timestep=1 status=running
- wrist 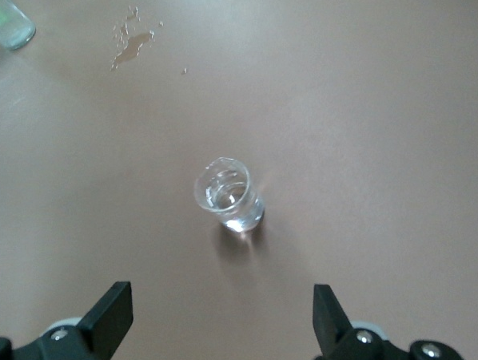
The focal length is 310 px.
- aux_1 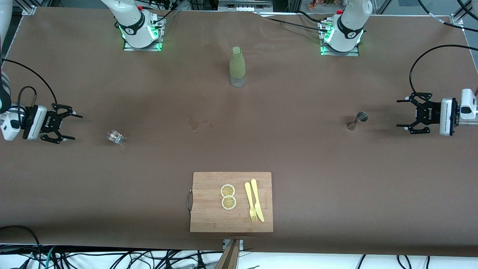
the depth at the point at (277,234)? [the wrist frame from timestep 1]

about 27.8 cm

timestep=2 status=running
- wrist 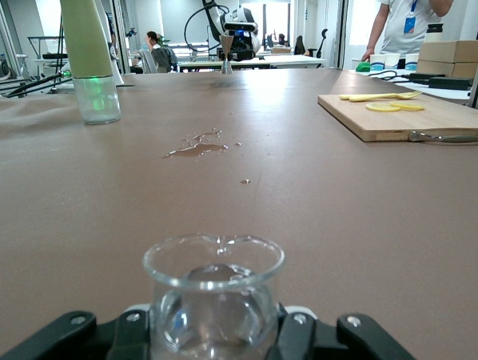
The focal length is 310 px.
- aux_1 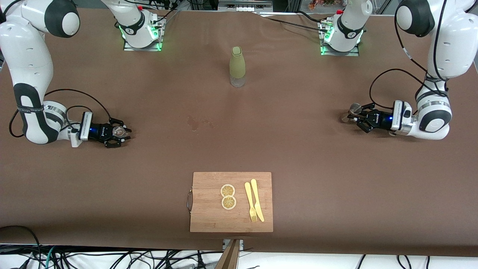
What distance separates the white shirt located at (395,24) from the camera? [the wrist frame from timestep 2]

about 191.0 cm

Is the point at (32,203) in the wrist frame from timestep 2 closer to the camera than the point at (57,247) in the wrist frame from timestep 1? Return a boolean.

true

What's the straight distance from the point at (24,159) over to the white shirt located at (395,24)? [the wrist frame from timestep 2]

about 218.7 cm

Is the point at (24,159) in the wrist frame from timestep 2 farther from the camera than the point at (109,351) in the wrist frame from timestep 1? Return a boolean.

true

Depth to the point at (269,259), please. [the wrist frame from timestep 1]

about 27.0 cm

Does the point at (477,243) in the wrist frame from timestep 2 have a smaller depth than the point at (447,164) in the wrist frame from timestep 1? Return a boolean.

true

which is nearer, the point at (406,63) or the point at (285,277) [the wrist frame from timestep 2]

the point at (285,277)

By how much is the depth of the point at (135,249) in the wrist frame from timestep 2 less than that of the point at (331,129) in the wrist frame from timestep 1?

9.5 cm

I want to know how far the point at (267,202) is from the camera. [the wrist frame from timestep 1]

about 29.5 cm

